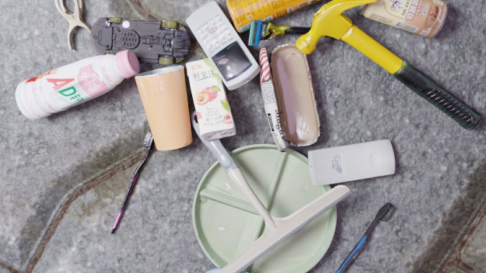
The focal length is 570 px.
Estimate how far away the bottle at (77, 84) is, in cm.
88.1
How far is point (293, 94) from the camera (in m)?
0.827
